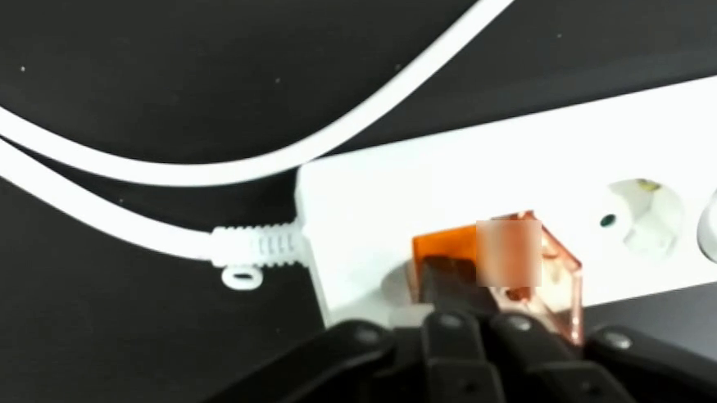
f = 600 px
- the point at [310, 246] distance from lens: 0.17 m
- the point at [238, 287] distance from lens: 0.20 m
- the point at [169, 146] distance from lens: 0.18 m
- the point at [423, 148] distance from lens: 0.17 m
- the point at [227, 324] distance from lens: 0.22 m
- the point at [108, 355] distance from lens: 0.22 m
